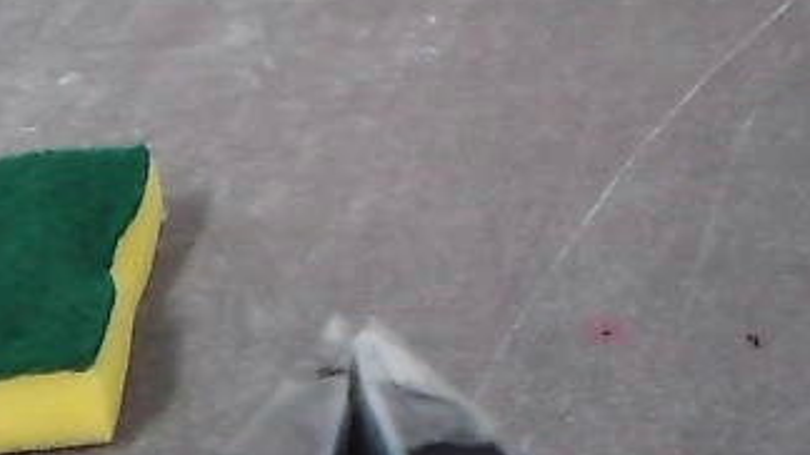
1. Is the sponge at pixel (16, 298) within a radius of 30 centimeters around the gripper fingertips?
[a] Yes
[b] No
[a]
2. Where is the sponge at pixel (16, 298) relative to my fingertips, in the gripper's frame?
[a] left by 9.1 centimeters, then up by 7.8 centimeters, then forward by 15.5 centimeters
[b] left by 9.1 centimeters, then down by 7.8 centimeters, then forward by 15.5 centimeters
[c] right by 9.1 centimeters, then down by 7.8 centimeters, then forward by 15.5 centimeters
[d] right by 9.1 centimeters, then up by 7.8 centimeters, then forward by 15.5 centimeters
[b]
